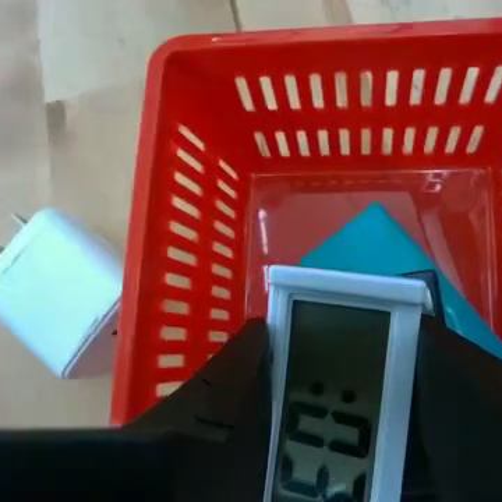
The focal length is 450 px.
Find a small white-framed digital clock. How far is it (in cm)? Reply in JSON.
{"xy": [343, 315], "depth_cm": 9.3}
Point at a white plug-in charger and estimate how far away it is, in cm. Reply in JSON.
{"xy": [48, 287], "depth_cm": 13.7}
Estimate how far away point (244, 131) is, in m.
0.143
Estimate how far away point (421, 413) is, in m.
0.091
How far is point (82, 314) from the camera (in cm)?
13.5
